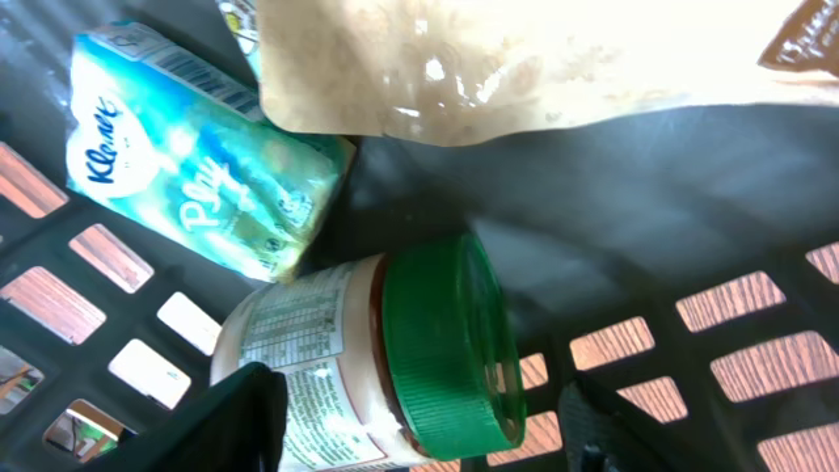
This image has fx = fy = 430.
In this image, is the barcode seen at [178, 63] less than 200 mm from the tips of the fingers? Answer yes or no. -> yes
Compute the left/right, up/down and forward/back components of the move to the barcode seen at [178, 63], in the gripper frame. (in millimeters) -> left 66; up 64; forward 53
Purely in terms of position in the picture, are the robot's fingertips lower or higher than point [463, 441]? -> higher
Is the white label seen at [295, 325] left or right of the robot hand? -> left
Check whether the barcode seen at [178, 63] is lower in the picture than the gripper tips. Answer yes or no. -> no
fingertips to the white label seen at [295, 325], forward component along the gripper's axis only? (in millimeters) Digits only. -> 27
